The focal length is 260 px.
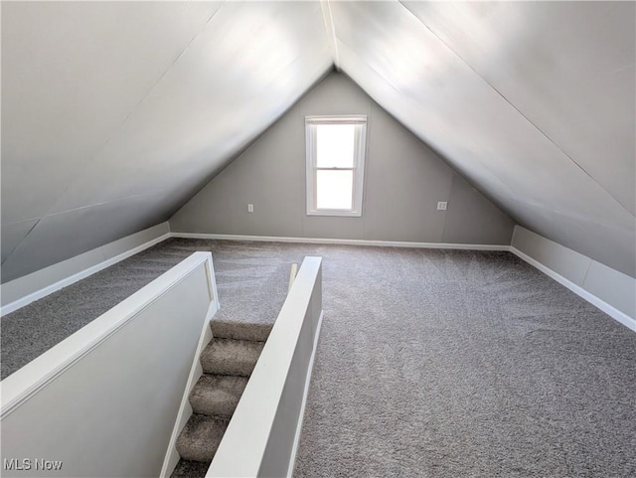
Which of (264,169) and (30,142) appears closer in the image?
(30,142)

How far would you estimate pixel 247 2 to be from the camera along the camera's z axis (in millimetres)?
1158

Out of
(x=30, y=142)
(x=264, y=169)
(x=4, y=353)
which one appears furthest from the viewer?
(x=264, y=169)

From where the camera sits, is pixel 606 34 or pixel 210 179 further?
pixel 210 179

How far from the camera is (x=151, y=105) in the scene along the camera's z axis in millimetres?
1353

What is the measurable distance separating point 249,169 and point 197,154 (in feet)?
4.09

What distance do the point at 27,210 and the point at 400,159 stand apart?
3.39 m

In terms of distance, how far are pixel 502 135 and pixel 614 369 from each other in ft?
5.52

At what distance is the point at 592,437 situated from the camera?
1306 mm

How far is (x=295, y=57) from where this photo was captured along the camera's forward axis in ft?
6.41

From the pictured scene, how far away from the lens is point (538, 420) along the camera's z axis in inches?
54.6

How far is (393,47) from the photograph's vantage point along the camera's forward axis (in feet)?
4.69

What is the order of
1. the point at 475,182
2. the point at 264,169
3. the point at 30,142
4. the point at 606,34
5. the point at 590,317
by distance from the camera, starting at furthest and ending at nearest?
the point at 264,169 → the point at 475,182 → the point at 590,317 → the point at 30,142 → the point at 606,34

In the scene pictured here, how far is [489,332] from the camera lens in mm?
2041

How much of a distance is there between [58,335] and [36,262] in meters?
0.72

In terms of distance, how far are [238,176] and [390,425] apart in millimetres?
3270

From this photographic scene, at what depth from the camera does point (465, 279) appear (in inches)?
112

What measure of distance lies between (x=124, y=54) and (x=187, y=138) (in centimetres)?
102

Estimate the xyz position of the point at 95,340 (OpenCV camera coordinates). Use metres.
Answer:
(-1.01, 0.46, 1.21)

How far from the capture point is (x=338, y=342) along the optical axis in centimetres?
195

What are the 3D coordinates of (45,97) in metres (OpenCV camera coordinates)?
(-0.98, -0.51, 0.96)

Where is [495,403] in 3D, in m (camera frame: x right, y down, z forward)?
(0.99, 0.92, 1.48)
